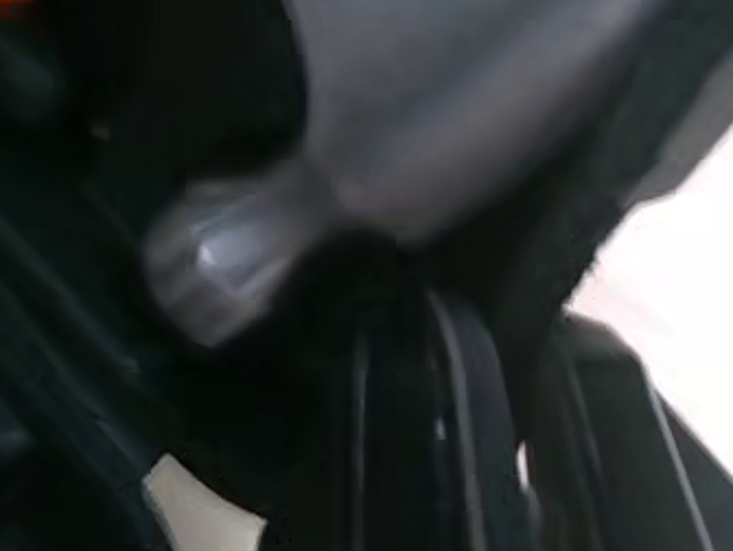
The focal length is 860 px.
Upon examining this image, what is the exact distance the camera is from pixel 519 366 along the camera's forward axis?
7.5 centimetres

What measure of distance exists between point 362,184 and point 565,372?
26 mm

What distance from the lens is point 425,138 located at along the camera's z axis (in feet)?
0.25

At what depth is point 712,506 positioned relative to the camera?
0.201 feet

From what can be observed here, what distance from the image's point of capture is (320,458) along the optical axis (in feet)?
0.22

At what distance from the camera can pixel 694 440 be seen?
0.215 ft

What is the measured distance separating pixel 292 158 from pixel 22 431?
0.05 metres

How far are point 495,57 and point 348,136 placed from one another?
1.7 cm

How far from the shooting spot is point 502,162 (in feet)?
0.24

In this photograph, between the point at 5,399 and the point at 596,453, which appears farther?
the point at 5,399

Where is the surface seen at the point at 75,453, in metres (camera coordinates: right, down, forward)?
(-0.038, 0.023, 0.111)

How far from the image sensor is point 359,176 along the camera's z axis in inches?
3.21

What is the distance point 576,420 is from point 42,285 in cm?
7.9

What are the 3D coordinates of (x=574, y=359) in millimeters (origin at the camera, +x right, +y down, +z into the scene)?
(18, 7, 71)

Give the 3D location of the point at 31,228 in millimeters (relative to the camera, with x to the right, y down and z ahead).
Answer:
(-46, -6, 119)

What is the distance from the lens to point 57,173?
4.82 inches

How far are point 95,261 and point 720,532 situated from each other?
0.09 m

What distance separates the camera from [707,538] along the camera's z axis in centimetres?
6.0
